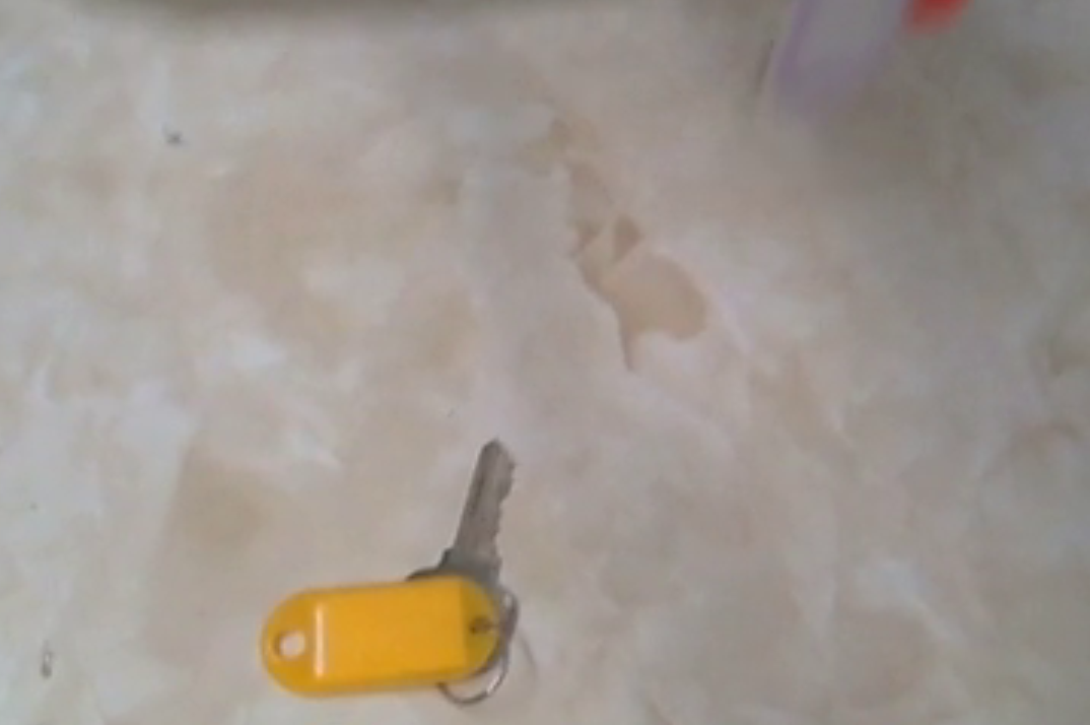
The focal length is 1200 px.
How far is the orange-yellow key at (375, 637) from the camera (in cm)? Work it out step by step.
True span ≈ 4.9 cm
Endpoints: (262, 651), (501, 622)
Span in pixels = sqrt((501 - 262)^2 + (651 - 622)^2) = 241 px
Depth = focal length * true span / span in pixels = 1200 * 4.9 / 241 = 24.4 cm
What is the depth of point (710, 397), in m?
0.292
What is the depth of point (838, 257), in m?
0.318
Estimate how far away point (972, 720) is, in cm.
25.9
